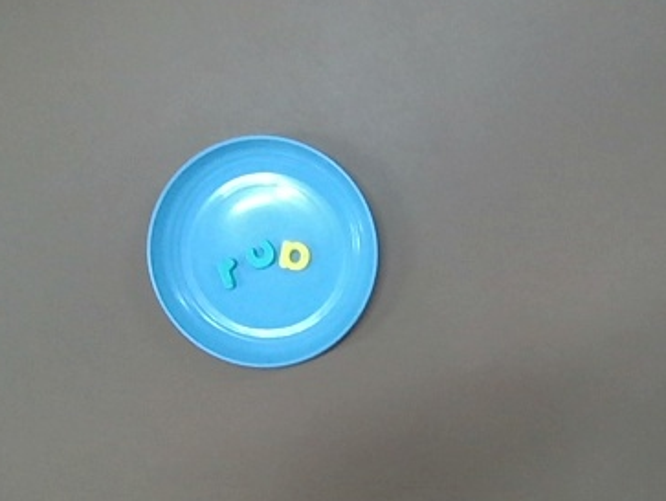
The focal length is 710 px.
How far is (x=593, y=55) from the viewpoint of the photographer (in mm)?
599

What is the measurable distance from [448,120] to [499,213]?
0.302 feet

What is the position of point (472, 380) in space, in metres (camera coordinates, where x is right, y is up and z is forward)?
(0.125, -0.117, 0.627)

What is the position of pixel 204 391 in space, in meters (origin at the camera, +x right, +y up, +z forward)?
(-0.116, -0.129, 0.648)

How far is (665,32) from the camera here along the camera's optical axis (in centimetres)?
59.3

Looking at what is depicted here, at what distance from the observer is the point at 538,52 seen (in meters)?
0.603

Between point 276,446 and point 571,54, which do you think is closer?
point 571,54

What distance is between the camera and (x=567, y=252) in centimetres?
61.2

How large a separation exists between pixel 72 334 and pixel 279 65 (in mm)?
306

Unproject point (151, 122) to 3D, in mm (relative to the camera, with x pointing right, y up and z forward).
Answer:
(-159, 112, 635)

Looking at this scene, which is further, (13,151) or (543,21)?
(13,151)

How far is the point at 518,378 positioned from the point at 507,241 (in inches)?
4.85

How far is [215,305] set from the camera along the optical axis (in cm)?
63.2

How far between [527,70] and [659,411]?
0.322 m

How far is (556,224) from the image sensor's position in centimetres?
61.1

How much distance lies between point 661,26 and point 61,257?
56.0 centimetres

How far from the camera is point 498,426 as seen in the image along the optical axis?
62.7cm

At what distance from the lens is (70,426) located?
0.661 metres

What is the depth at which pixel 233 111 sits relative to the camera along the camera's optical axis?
0.629m

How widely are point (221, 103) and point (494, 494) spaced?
426mm

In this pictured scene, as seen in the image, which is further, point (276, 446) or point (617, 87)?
point (276, 446)
